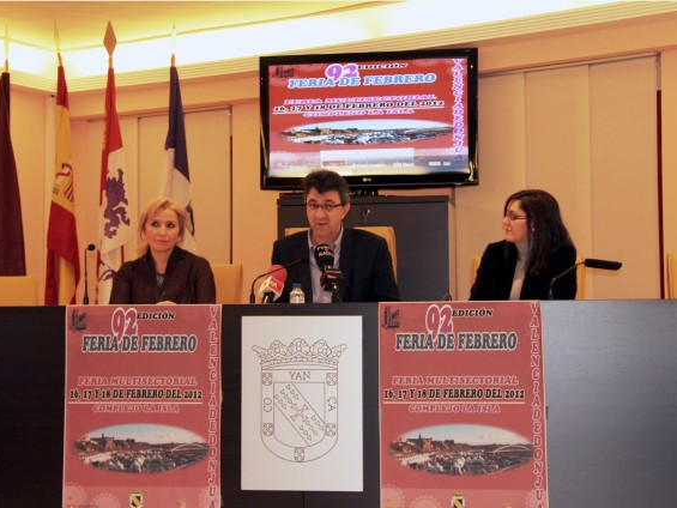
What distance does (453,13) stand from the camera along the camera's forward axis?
19.0ft

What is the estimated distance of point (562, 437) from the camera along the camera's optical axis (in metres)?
2.26

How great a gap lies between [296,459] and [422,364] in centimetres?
40

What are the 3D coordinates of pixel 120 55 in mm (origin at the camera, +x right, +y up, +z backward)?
(-1606, 1460, -6903)

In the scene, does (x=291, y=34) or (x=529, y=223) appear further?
(x=291, y=34)

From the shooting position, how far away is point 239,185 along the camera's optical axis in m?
6.77

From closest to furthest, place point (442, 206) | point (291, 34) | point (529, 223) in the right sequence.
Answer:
1. point (529, 223)
2. point (442, 206)
3. point (291, 34)

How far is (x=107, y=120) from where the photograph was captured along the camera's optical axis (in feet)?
19.6

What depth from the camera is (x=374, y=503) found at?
2.32 m

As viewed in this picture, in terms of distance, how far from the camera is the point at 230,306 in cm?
244

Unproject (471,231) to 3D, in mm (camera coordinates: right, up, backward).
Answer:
(846, 141, -5973)

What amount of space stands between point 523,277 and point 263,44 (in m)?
3.41

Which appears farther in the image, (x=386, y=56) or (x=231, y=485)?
(x=386, y=56)

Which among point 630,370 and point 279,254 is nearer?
point 630,370

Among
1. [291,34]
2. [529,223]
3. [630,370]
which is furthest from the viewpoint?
[291,34]

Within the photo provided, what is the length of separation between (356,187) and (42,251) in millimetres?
2903

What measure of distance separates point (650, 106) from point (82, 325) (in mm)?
4020

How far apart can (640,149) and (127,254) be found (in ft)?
12.2

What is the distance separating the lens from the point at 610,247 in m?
5.59

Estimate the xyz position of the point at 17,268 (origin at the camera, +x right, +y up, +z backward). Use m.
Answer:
(-2.07, -0.10, -6.05)

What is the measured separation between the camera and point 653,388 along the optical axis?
225 centimetres

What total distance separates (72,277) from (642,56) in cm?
374

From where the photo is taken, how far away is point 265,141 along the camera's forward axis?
226 inches
